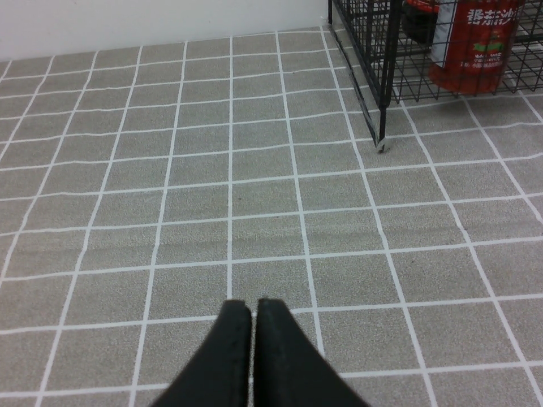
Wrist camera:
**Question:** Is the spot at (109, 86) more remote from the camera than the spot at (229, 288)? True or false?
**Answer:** True

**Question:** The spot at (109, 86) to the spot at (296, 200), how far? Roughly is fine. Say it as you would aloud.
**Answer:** Twenty-five centimetres

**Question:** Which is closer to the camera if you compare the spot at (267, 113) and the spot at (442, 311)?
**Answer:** The spot at (442, 311)

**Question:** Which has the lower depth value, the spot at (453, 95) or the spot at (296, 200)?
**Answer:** The spot at (296, 200)

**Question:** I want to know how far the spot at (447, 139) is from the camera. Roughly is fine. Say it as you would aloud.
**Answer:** Forty centimetres

